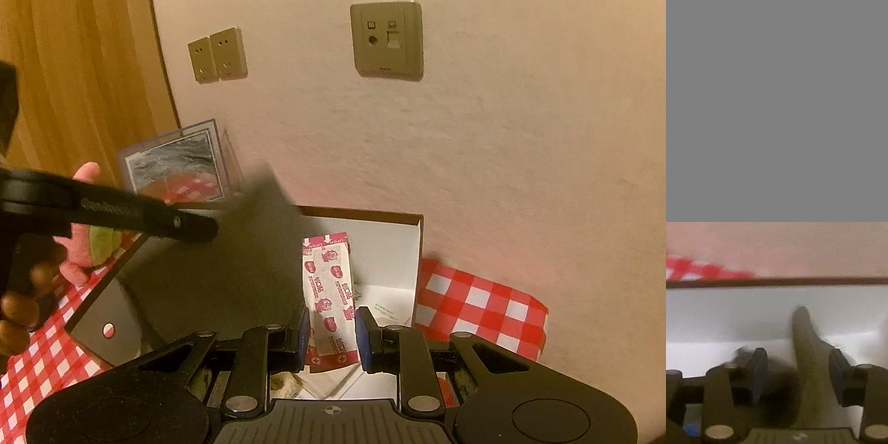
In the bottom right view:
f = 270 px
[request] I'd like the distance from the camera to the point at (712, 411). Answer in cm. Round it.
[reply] 7 centimetres.
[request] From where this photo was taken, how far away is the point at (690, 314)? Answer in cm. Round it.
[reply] 30 centimetres.
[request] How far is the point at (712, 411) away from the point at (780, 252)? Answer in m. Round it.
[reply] 0.37 metres.
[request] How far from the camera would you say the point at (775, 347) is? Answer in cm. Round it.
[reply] 37 centimetres.
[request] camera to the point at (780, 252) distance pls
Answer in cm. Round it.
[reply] 41 centimetres.
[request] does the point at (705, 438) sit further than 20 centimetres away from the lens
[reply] No.
